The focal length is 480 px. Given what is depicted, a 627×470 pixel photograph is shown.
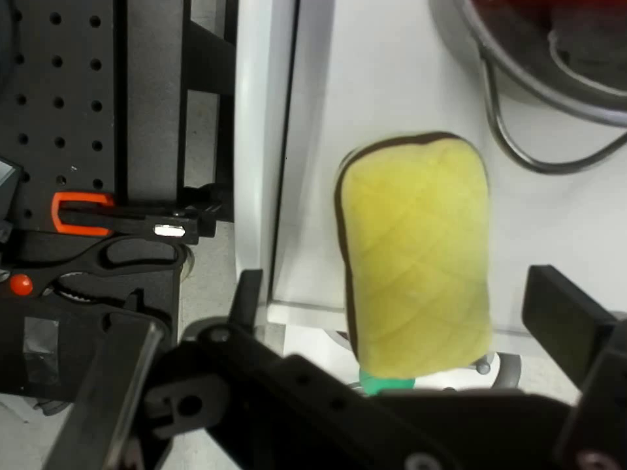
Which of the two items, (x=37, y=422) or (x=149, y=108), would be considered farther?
(x=37, y=422)

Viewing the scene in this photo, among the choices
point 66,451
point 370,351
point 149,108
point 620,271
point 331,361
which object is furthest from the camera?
point 331,361

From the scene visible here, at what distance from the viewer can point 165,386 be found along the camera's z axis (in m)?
0.095

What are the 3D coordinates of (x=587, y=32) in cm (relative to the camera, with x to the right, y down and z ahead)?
(8.7, -6.4, 15.3)

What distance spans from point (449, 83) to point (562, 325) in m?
0.099

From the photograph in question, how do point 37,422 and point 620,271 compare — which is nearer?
point 620,271

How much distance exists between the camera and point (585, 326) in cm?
11.8

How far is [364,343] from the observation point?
166mm

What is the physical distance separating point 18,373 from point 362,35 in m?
0.357

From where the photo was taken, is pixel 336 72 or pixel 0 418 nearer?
pixel 336 72

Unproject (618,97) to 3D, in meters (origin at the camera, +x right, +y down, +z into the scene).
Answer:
(0.105, -0.047, 0.165)

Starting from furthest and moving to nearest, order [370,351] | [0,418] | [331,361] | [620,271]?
[0,418], [331,361], [620,271], [370,351]

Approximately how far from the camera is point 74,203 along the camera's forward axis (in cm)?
31.0

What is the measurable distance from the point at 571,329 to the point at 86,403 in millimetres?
115

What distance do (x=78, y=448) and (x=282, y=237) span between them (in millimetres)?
131

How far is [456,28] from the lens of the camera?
178 millimetres

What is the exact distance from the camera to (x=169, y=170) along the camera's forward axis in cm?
32.2

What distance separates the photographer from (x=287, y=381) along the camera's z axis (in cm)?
8.9

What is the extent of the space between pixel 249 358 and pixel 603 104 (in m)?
0.112

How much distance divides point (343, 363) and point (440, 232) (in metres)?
0.520

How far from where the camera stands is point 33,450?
45.71 inches

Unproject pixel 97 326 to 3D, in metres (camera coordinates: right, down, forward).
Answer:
(-0.157, 0.067, 0.349)

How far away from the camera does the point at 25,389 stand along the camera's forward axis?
1.215 ft
